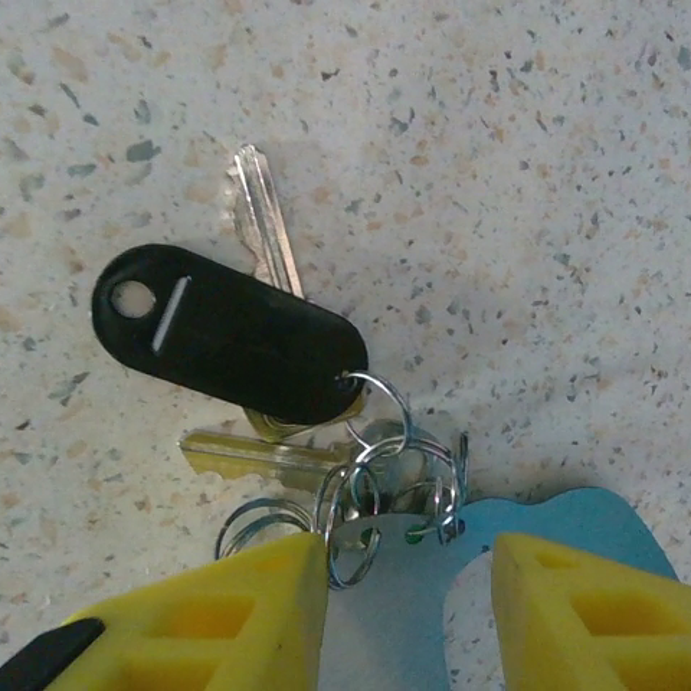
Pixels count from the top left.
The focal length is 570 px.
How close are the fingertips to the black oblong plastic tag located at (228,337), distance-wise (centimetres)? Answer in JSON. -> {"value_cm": 4.8}
